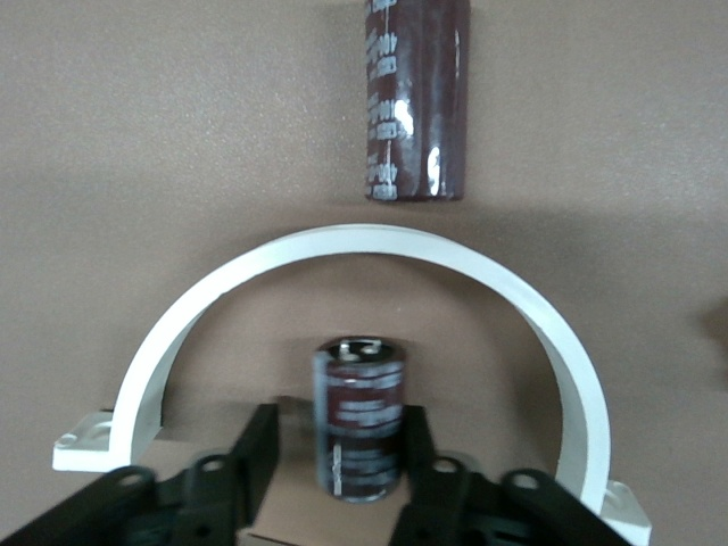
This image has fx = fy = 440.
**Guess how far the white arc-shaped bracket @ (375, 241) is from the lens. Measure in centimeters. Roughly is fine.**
About 13 centimeters.

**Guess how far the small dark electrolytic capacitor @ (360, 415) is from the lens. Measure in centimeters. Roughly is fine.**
About 13 centimeters.

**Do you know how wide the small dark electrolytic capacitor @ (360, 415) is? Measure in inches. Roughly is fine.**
About 1 inch.

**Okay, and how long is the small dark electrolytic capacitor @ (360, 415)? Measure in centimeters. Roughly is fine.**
About 5 centimeters.

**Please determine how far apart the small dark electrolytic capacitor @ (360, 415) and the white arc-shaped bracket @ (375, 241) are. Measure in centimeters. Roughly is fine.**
About 5 centimeters.

